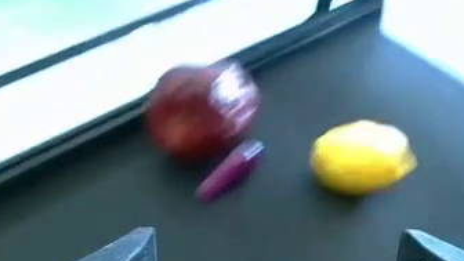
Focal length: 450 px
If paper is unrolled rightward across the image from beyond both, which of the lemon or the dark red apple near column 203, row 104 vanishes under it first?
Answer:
the dark red apple
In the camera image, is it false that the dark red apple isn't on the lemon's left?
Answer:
yes
